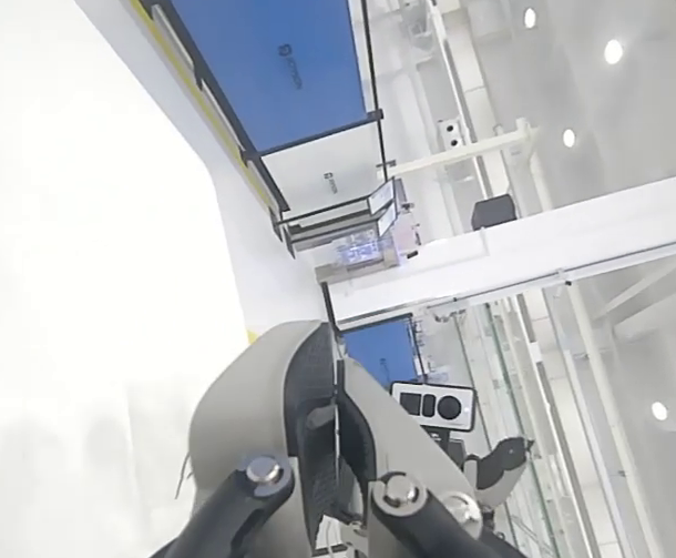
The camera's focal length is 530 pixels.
(1) what's the real distance the spot at pixel (201,307) to the spot at pixel (617,10)
[m]
Solution: 3.92 m
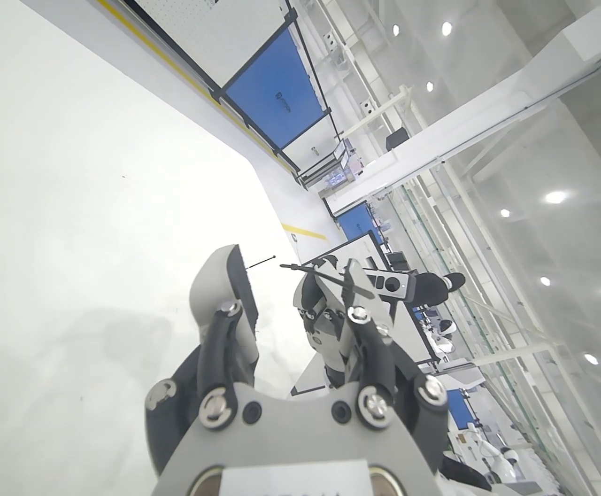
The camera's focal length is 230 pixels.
(2) what's the real distance the spot at pixel (235,188) to the spot at pixel (151,406)
[m]
Solution: 0.49 m
